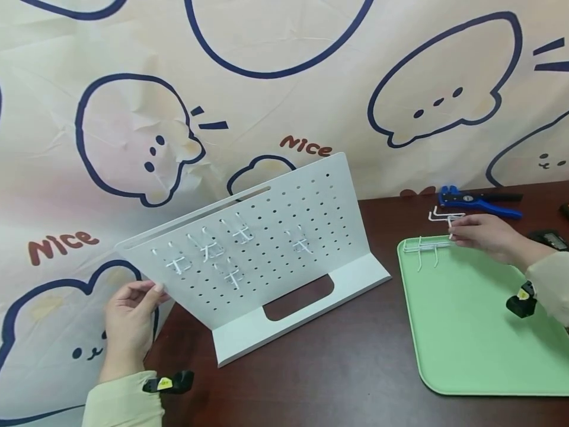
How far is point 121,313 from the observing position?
1.394ft

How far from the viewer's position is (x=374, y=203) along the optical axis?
707 mm

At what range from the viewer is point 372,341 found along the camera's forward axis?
45.4 centimetres

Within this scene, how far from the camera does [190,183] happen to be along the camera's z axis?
0.70 meters

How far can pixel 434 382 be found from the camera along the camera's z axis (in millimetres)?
375

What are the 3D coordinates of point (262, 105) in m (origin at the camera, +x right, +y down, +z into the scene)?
(-0.038, -0.215, 0.518)

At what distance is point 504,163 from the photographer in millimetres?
573

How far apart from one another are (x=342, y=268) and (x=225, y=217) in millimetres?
275

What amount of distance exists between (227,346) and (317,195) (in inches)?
13.39

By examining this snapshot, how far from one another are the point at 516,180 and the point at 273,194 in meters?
0.58

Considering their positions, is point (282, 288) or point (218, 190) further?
point (218, 190)

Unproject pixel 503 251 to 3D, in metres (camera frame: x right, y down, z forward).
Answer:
(0.328, 0.064, 0.383)

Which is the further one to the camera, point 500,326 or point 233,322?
point 233,322

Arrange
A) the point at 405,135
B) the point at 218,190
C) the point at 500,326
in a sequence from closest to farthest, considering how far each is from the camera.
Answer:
the point at 500,326, the point at 405,135, the point at 218,190

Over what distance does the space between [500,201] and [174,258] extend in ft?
2.17

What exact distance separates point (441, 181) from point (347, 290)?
1.247 ft

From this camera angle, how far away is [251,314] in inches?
22.30

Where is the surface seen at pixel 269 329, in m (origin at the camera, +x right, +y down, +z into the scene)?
(-0.026, 0.234, 0.524)

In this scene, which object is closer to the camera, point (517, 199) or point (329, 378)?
point (329, 378)

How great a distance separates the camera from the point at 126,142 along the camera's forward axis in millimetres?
539

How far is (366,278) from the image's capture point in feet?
1.76

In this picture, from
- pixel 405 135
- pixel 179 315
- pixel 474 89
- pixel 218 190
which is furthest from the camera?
pixel 218 190

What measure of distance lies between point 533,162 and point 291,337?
0.65m
